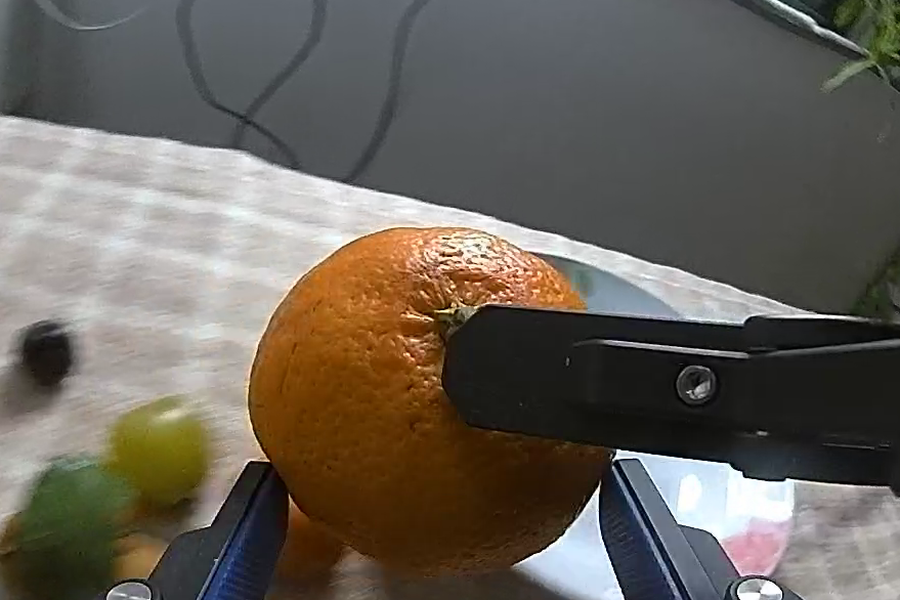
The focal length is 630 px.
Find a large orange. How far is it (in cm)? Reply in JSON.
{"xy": [362, 433], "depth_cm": 9.9}
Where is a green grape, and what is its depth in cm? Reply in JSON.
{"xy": [158, 442], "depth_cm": 16.9}
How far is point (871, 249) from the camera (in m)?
0.801
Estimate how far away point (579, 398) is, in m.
0.082
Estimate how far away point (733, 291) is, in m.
0.416
